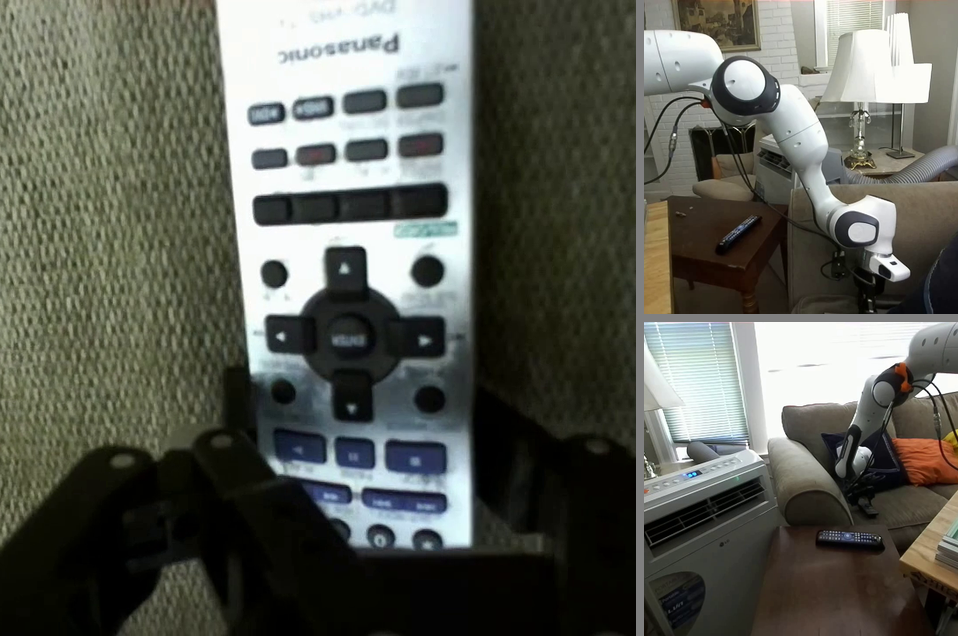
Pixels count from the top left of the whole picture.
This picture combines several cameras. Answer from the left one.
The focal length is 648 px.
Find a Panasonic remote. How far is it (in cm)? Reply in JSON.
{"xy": [352, 274], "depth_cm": 13.7}
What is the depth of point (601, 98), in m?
0.14
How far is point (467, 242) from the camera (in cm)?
12.8
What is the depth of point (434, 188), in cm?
12.7
